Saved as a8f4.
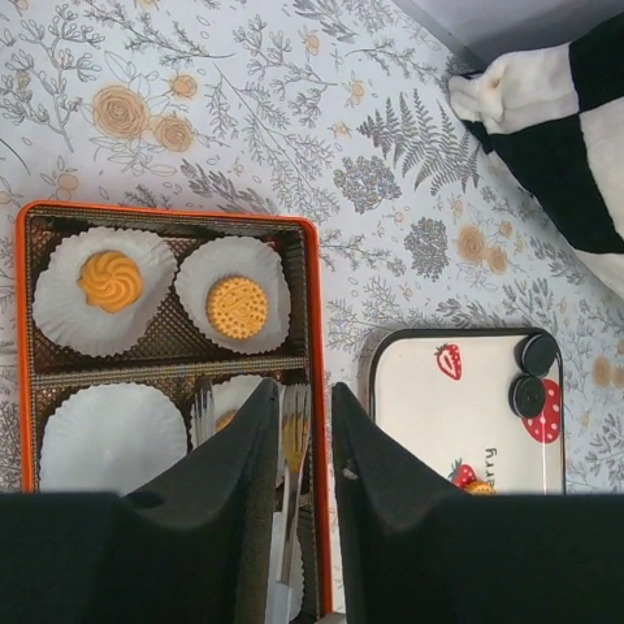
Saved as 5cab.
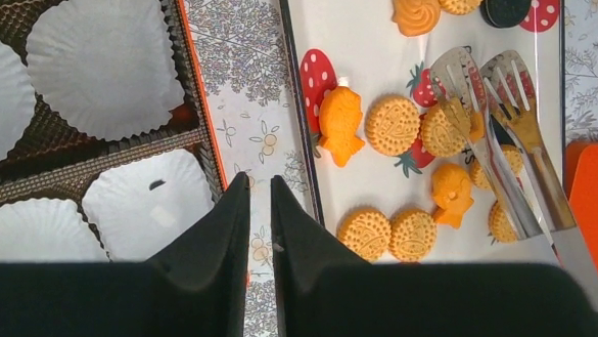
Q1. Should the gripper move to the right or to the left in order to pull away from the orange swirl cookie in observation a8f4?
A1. Right

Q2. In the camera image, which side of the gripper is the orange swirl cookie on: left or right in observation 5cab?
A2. Right

